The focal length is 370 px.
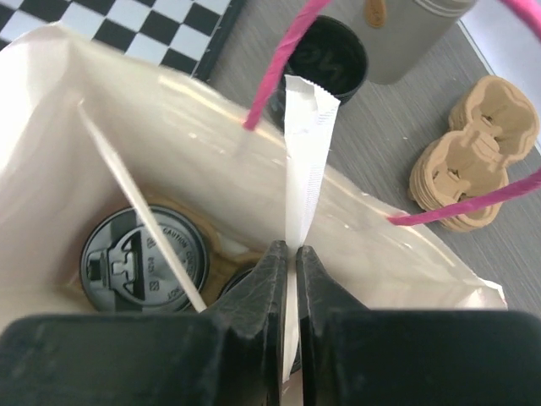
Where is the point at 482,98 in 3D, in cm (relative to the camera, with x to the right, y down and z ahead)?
(27.2, -13.4, 44.8)

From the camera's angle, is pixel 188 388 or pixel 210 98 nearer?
pixel 188 388

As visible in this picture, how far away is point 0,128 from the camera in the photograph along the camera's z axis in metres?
0.14

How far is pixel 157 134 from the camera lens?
0.19 metres

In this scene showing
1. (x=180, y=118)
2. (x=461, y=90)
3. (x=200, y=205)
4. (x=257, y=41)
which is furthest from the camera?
(x=461, y=90)

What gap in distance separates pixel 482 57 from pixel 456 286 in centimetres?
56.2

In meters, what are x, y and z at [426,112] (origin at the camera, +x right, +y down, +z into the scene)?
(0.225, -0.131, 0.510)

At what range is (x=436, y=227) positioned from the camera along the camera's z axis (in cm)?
46.8

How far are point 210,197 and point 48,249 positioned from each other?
10.2 cm

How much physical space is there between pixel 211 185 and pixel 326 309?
0.16 m

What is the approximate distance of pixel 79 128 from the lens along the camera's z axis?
0.581 ft

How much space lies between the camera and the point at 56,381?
0.102 ft

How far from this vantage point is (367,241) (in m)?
0.18

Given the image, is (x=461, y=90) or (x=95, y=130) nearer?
(x=95, y=130)

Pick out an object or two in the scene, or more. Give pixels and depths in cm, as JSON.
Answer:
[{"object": "narrow white paper sachet", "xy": [310, 161], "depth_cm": 11.7}, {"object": "round black plastic lid", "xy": [145, 261], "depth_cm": 26.8}]

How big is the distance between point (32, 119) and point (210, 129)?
0.222 feet

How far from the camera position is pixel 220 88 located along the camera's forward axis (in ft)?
1.44

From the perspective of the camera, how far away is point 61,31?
0.462ft
